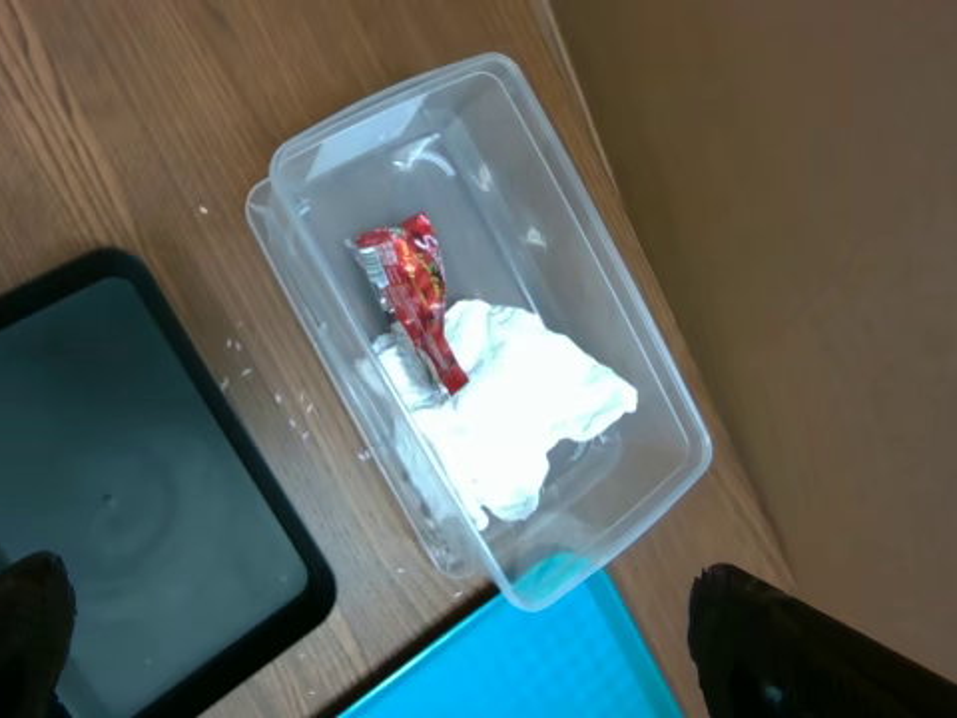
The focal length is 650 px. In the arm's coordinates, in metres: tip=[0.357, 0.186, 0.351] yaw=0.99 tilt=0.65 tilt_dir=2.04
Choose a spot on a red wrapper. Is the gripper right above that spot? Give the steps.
Red wrapper: at (397, 250)
Going straight down, the gripper lands at: (189, 458)
Gap right in the picture ~ 0.137 m
Gap up in the picture ~ 0.150 m
Picture right, in the arm's axes = (cos(yaw), sin(yaw)) = (cos(0.99), sin(0.99)) = (0.549, 0.836)
Picture up, in the arm's axes = (-sin(yaw), cos(yaw)) = (-0.836, 0.549)
Move = gap right * picture right + gap up * picture up = 0.137 * (0.549, 0.836) + 0.150 * (-0.836, 0.549) = (-0.050, 0.197) m
Goal = tip + move = (0.357, 0.186) + (-0.050, 0.197) = (0.307, 0.383) m
Length of the move = sqrt((-0.050)**2 + 0.197**2) = 0.203 m
Lined up (within 0.02 m)? 0.203 >= 0.02, so no
